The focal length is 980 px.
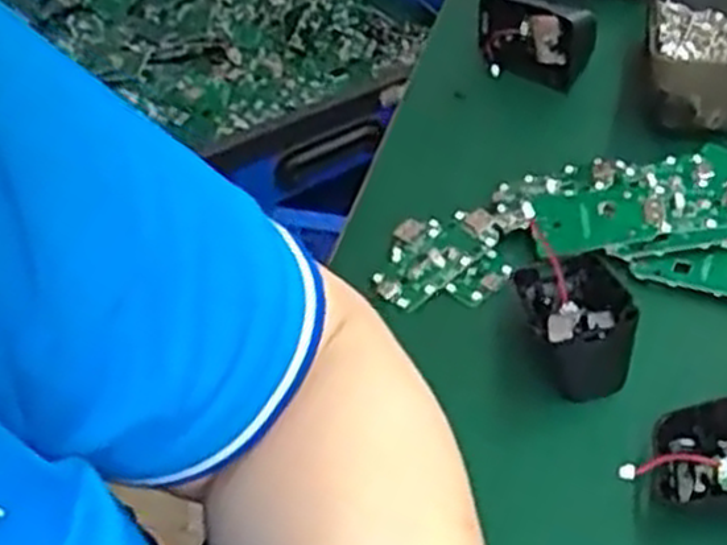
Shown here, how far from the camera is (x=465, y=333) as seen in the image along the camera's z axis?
0.458 meters

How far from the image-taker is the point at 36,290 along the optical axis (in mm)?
249

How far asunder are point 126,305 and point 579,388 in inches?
8.32

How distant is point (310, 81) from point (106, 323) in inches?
31.16

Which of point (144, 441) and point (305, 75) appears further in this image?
point (305, 75)

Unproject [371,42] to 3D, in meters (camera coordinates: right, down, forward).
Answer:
(0.014, -0.238, 1.051)

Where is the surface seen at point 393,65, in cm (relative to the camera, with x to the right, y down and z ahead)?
(3.5, -20.6, 100.3)

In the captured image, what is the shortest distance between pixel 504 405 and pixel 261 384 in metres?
0.164

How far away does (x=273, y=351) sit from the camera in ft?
0.998

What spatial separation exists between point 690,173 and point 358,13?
0.655 meters

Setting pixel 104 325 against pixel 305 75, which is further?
pixel 305 75

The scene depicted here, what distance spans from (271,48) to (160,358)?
0.839 metres

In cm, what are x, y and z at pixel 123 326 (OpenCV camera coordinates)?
(-5.6, 1.3, 26.5)

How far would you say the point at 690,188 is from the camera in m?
0.466

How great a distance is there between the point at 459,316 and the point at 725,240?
5.18 inches

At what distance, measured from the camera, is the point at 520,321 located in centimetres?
44.8

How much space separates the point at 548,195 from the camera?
486 millimetres

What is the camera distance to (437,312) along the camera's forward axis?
46.7 centimetres

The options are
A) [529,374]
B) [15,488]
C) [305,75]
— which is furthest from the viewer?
[305,75]

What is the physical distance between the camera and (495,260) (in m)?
0.474

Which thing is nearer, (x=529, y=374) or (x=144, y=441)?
(x=144, y=441)

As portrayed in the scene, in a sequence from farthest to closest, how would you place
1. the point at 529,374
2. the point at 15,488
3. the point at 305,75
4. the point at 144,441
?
1. the point at 305,75
2. the point at 529,374
3. the point at 144,441
4. the point at 15,488

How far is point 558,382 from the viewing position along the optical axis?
421 millimetres
